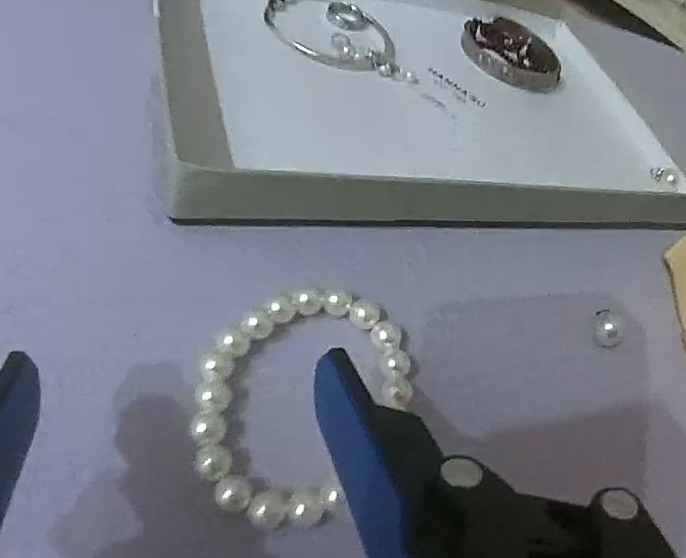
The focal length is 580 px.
Question: For this image, determine the depth of the loose pearl @ (607, 330). Measure in centimetres. Number only.
Answer: 21.4

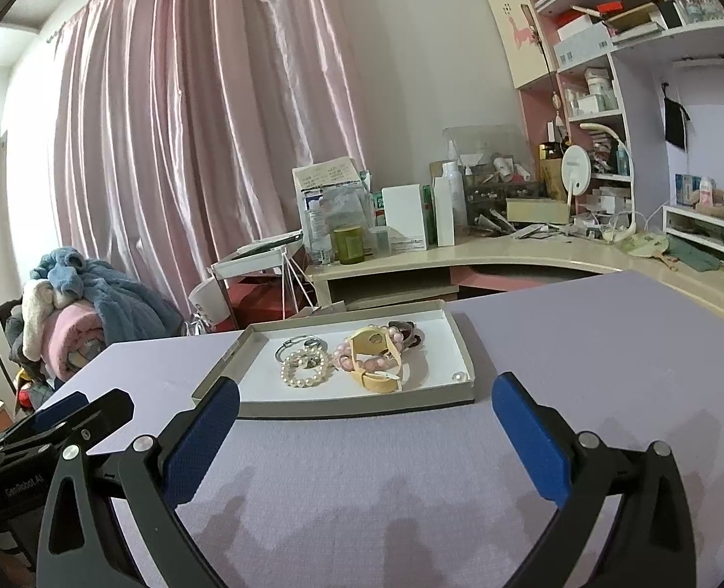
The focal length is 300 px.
Question: For this image, determine the depth of the shallow grey cardboard tray @ (347, 404). Measure in centimetres. Number only.
Answer: 26.0

